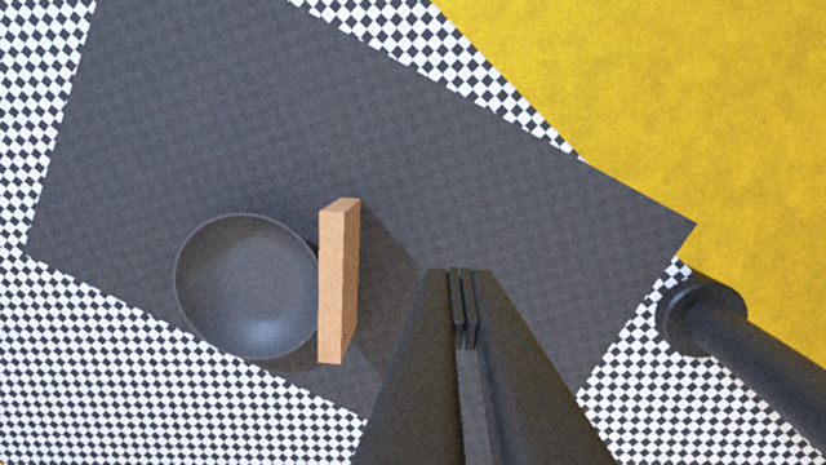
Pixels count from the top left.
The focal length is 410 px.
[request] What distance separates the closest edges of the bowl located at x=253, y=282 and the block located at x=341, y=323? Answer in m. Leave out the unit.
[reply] 0.006
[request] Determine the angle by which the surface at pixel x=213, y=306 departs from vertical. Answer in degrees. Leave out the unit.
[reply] 53
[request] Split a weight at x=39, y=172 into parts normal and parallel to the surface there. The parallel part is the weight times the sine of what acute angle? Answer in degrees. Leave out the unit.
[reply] 1
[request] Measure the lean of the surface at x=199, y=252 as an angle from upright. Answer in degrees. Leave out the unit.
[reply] 45
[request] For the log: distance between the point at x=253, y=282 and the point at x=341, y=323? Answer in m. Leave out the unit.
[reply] 0.147
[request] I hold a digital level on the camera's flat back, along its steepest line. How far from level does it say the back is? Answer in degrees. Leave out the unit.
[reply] 13
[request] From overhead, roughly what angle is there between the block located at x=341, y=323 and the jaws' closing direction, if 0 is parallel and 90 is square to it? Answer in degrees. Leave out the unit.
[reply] 88
